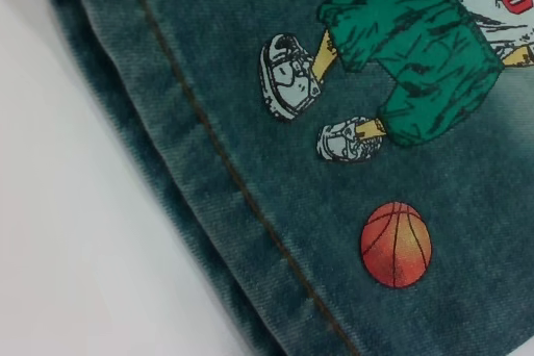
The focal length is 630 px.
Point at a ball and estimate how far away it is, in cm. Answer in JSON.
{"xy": [396, 246], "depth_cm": 20.9}
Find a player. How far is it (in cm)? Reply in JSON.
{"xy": [447, 25], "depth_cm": 23.3}
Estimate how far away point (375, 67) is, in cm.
21.7
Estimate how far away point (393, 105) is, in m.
0.22
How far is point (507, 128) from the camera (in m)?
0.24
